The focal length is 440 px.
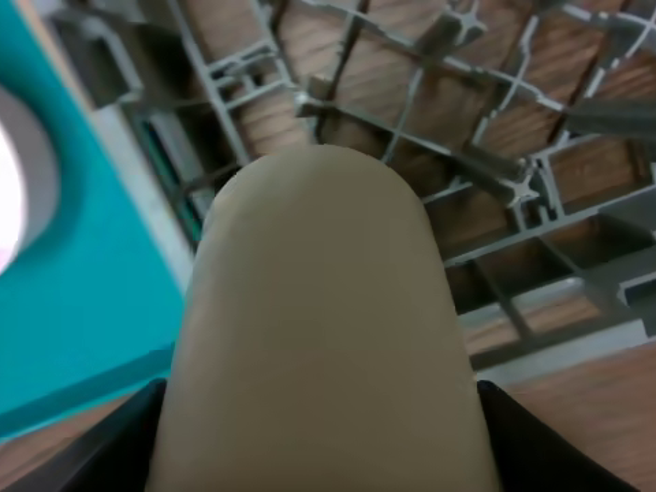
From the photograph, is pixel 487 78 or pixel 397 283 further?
pixel 487 78

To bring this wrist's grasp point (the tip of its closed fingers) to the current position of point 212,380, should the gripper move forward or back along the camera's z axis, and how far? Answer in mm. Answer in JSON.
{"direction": "back", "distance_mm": 23}

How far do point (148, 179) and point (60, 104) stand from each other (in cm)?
13.7

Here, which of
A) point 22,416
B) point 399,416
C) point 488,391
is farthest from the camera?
point 22,416

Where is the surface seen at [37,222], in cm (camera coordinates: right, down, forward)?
(-15.4, -1.3, 23.1)

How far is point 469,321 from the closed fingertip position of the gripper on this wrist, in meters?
0.115

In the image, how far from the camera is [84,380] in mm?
287

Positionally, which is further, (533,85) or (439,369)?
(533,85)

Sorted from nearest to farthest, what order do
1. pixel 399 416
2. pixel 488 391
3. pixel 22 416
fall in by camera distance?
pixel 399 416 < pixel 488 391 < pixel 22 416

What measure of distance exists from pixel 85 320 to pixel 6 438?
10.7 centimetres

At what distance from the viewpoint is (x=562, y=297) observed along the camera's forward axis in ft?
0.588

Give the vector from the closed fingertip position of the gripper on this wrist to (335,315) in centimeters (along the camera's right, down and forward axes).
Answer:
(0.3, -2.3, -1.9)

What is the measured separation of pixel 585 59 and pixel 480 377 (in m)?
0.153

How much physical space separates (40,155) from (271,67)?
0.409ft

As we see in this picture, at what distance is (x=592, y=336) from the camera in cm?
15.3

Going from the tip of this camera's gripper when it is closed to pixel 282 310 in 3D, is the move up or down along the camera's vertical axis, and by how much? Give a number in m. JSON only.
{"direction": "up", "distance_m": 0.023}

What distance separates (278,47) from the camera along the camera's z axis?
8.10 inches

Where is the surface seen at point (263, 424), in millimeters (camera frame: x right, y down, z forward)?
(-9, 26, 64)

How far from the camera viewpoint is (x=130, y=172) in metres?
0.140

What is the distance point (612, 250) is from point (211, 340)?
198 millimetres

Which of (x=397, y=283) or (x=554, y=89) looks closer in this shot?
(x=397, y=283)

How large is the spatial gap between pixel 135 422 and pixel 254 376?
0.023 meters

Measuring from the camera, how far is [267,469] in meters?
0.060

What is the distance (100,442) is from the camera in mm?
66

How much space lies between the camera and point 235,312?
80 mm

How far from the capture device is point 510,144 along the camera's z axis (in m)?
0.217

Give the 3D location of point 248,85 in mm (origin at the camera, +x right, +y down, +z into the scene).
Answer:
(-38, -77, 211)
